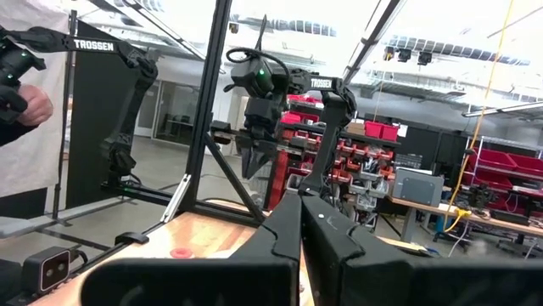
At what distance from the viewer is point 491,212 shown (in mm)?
2310

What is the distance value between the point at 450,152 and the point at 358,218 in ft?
7.213

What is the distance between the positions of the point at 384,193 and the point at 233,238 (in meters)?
1.715

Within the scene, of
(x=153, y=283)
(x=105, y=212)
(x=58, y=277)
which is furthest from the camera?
(x=105, y=212)

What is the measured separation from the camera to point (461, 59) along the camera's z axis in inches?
147.68

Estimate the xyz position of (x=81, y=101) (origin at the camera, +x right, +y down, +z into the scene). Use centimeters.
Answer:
(-165.9, -46.0, 236.8)

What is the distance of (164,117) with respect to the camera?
15.300ft

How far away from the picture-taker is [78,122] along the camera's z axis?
2.365m

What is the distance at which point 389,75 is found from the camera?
435.4 cm

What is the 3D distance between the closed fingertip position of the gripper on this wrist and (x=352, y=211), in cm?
221.7

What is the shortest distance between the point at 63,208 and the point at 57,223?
175 mm

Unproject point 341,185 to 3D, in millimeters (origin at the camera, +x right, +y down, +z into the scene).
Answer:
(549, 248, 2194)

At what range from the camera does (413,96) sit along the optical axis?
14.556 ft

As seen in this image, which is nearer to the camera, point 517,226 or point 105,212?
point 517,226

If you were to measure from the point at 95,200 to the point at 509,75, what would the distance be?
541.2 cm

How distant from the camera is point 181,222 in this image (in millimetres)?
696

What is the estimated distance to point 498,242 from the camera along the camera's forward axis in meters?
3.537

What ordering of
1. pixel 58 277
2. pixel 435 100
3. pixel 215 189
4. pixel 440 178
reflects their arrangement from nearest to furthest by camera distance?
1. pixel 58 277
2. pixel 440 178
3. pixel 215 189
4. pixel 435 100

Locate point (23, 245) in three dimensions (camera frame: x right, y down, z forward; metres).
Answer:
(-1.708, 0.619, 1.866)

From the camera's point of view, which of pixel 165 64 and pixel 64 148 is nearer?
pixel 64 148

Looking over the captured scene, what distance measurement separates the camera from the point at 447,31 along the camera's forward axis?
10.810ft

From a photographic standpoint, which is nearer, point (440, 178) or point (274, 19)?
point (440, 178)

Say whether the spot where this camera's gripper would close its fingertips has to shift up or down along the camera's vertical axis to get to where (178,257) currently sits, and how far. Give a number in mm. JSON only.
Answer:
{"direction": "down", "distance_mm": 170}

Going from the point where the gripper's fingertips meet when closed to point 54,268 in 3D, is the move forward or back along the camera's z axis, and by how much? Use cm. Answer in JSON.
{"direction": "forward", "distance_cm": 25.9}

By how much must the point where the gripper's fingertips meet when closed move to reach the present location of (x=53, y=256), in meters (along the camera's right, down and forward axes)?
(-0.305, 0.118, 0.257)

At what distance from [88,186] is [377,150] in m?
2.620

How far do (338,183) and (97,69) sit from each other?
2.346 meters
